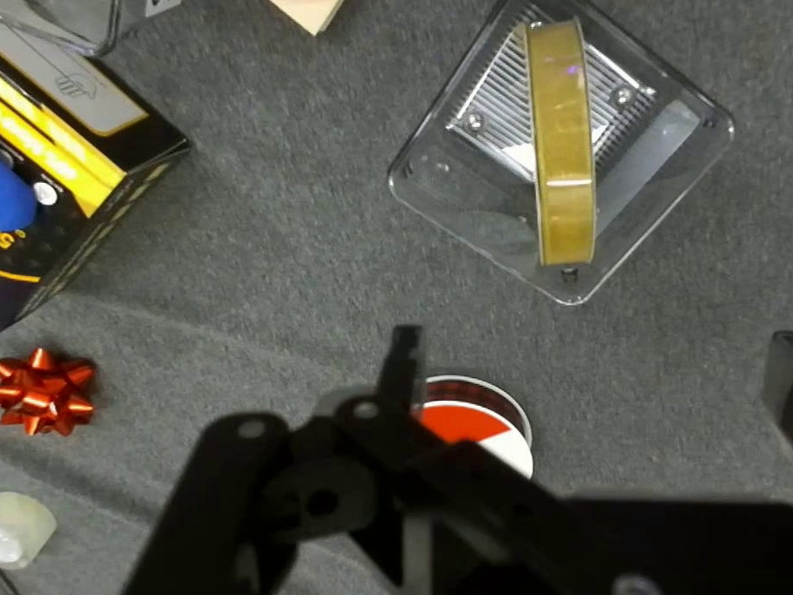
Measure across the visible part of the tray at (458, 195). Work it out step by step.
Physical span ≈ 13.2 cm
Opposite edges: (475, 250), (637, 41)
Apparent span = √((637 − 475)² + (250 − 41)²) = 264 px
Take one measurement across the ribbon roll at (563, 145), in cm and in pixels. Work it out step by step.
Physical span ≈ 1.9 cm
Opposite edges: (533, 148), (592, 144)
Apparent span = √((592 − 533)² + (148 − 144)²) = 59 px
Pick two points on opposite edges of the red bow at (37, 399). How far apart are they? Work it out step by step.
Physical span ≈ 5.7 cm
Opposite edges: (36, 434), (40, 347)
Apparent span = √((40 − 36)² + (434 − 347)²) = 87 px
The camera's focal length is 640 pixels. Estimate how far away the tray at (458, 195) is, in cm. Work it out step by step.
Depth = focal length × physical span / apparent span = 640 × 13.2 / 264 = 32.0 cm
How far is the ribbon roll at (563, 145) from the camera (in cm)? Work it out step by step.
Depth = focal length × physical span / apparent span = 640 × 1.9 / 59 = 20.6 cm
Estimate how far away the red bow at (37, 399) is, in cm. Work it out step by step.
Depth = focal length × physical span / apparent span = 640 × 5.7 / 87 = 41.9 cm
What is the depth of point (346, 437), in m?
0.11
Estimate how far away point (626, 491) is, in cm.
43.4
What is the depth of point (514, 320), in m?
0.38
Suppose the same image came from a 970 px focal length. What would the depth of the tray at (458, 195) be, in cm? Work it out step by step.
Depth = focal length × physical span / apparent span = 970 × 13.2 / 264 = 48.5 cm
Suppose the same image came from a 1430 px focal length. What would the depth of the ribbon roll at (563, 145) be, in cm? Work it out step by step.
Depth = focal length × physical span / apparent span = 1430 × 1.9 / 59 = 46.1 cm
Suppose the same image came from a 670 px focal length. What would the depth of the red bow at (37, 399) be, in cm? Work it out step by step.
Depth = focal length × physical span / apparent span = 670 × 5.7 / 87 = 43.9 cm
